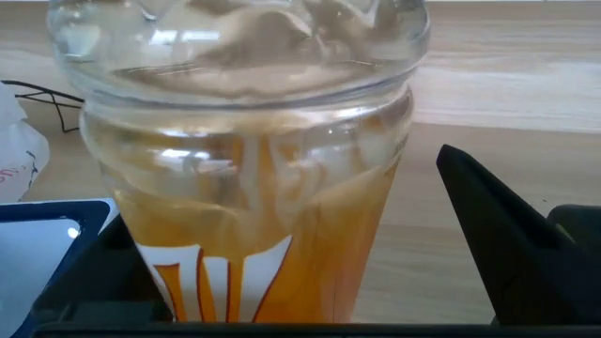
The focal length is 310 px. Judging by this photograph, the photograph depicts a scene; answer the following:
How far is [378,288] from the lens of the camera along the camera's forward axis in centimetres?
21.0

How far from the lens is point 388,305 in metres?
0.200

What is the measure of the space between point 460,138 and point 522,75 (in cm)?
10.4

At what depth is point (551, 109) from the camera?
1.289ft

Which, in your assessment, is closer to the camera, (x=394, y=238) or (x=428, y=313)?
(x=428, y=313)

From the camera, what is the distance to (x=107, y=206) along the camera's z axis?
0.177 metres

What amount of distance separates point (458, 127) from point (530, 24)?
0.449ft

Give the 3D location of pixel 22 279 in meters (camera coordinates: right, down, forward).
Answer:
(-0.129, 0.051, 0.142)

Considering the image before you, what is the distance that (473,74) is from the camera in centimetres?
39.1

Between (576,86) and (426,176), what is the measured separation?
0.232m

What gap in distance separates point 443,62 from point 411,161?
0.144 metres

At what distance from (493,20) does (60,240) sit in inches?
17.60

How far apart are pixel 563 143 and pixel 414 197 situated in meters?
0.237

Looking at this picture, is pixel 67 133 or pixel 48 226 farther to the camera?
pixel 67 133

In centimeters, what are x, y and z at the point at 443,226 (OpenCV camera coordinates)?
(12.1, 4.8, 26.1)

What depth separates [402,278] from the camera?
217mm

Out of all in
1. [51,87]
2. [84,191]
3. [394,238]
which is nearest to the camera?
[394,238]

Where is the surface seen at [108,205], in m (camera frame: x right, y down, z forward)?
(-0.111, 0.021, 0.178)

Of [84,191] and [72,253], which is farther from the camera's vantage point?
[84,191]

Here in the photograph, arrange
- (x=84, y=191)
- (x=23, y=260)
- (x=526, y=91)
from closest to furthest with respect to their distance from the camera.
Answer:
(x=23, y=260), (x=84, y=191), (x=526, y=91)

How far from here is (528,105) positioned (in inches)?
15.58

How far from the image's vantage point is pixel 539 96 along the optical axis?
0.388 metres

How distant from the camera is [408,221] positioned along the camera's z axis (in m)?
0.267
